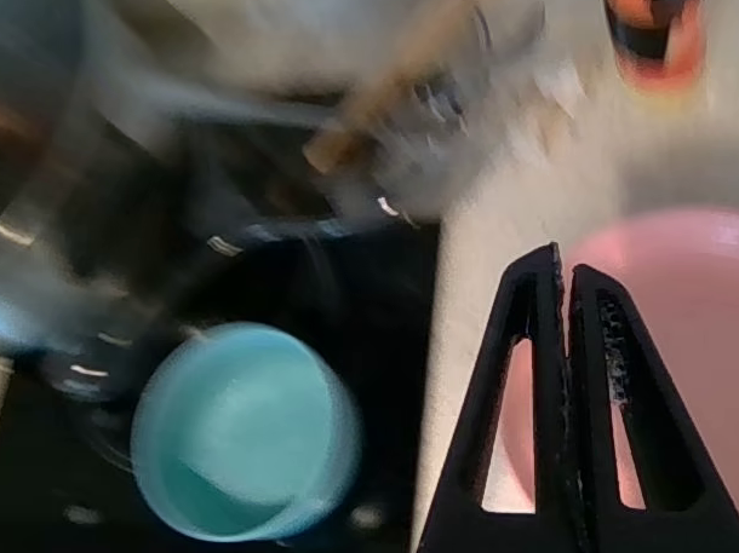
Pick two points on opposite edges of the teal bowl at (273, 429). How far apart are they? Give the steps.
Physical size ≈ 12.4 cm
Edge pixels: (131, 438), (360, 425)
Size in pixels = √((360 - 131)² + (438 - 425)²) = 229 px
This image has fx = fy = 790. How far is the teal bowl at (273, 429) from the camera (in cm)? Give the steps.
Distance = focal length × physical size / size in pixels = 790 × 12.4 / 229 = 42.8 cm
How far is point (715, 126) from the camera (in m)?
0.48
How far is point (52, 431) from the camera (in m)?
0.51
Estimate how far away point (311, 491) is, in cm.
40.4
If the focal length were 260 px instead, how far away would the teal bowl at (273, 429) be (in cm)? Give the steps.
Distance = focal length × physical size / size in pixels = 260 × 12.4 / 229 = 14.1 cm
